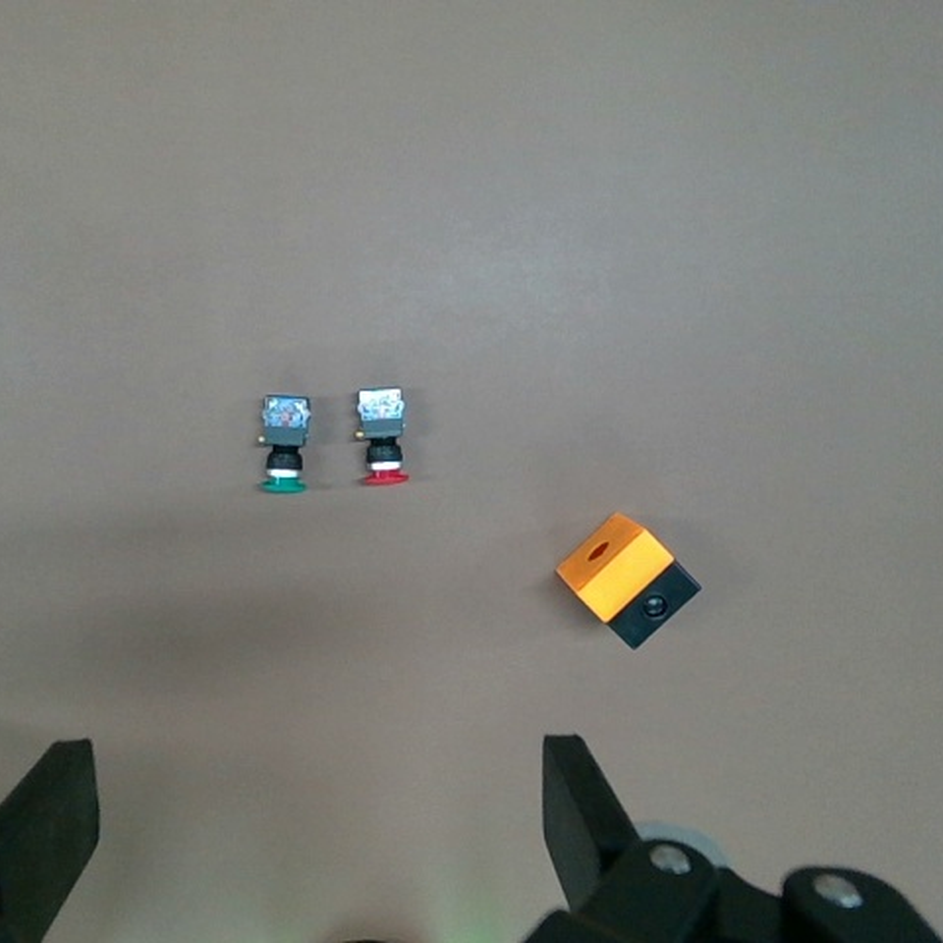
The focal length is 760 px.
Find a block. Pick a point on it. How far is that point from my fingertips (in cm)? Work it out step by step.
Where the fingertips would meet: pixel (319, 751), depth ≈ 16.4 cm
Block: pixel (621, 570), depth ≈ 57.3 cm
Forward = object depth - fingertip depth = 57.3 - 16.4 = 40.9 cm
Right of the fingertips ≈ 20.1 cm
Down from the fingertips ≈ 1.3 cm
Straight-line distance = √(forward² + right² + down²) = √(40.9² + 20.1² + 1.3²) = 45.6 cm
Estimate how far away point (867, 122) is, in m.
0.597
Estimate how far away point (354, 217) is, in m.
0.616
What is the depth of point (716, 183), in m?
0.606
